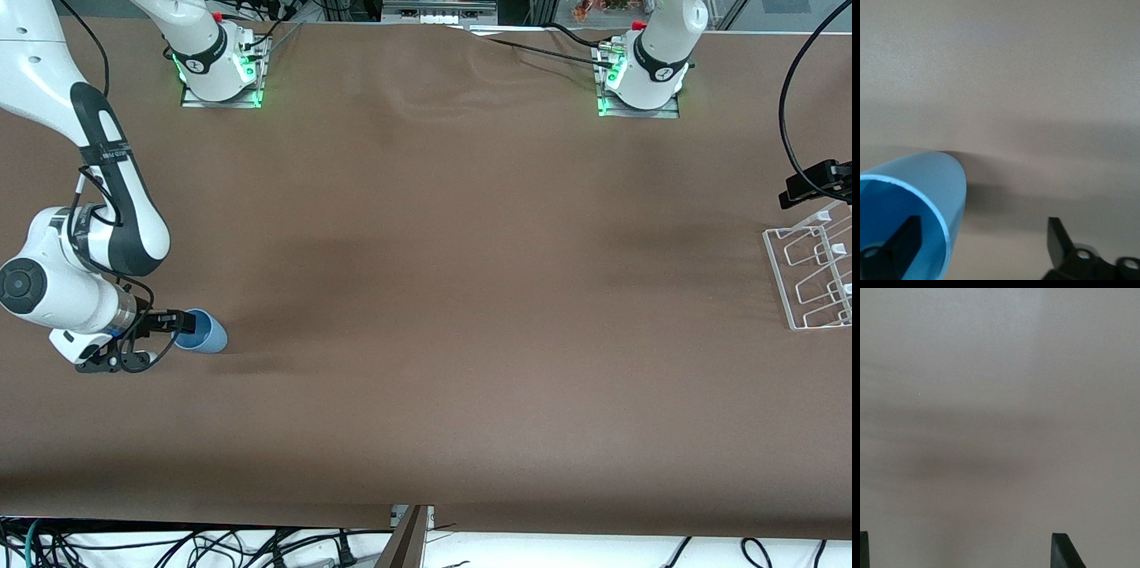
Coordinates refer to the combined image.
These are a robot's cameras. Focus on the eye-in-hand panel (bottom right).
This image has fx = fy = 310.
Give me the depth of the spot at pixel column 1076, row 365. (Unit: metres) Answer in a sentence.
The camera sees the spot at pixel column 1076, row 365 at a depth of 0.568 metres.

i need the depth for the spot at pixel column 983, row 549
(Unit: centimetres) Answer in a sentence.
From the lens, the spot at pixel column 983, row 549 is about 65.4 centimetres away.

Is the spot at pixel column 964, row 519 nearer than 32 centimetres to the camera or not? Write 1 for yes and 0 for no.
0

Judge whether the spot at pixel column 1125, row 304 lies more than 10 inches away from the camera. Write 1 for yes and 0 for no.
1

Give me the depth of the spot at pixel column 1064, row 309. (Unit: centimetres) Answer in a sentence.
In camera coordinates, the spot at pixel column 1064, row 309 has a depth of 54.0 centimetres.

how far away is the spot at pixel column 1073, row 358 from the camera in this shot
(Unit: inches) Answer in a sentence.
The spot at pixel column 1073, row 358 lies at roughly 22.2 inches from the camera.

